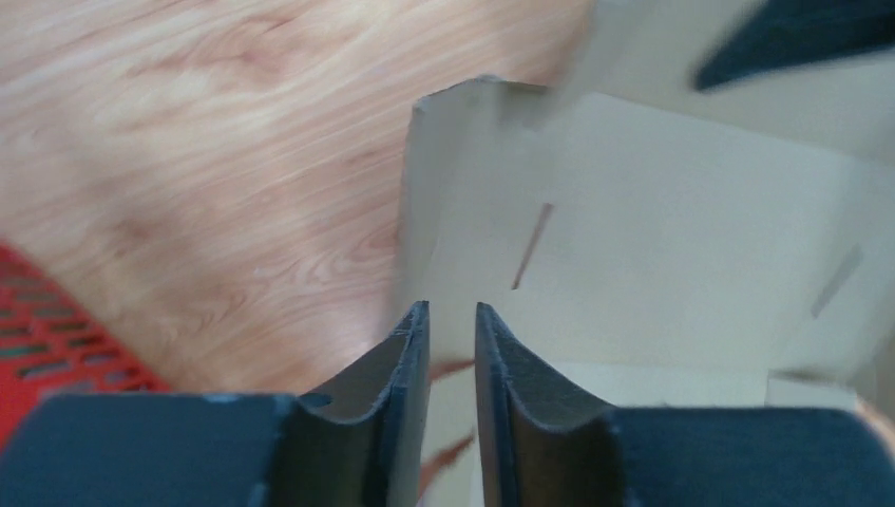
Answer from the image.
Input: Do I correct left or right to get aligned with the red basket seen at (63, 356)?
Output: Left.
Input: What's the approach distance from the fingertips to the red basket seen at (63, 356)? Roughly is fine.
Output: Approx. 4 centimeters.
